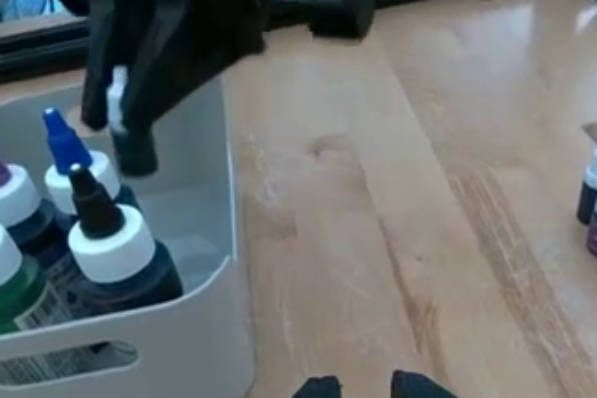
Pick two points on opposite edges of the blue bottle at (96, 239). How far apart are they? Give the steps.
Actual span ≈ 2.7 cm
Opposite edges: (69, 246), (145, 227)
Span in pixels = √((145 - 69)² + (246 - 227)²) = 78 px
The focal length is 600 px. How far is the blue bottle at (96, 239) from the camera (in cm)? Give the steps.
Distance = focal length × actual span / span in pixels = 600 × 2.7 / 78 = 20.8 cm
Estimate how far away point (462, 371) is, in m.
0.263
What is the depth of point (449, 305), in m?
0.290
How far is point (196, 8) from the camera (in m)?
0.255
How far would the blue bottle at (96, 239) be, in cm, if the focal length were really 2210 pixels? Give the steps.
Distance = focal length × actual span / span in pixels = 2210 × 2.7 / 78 = 76.5 cm
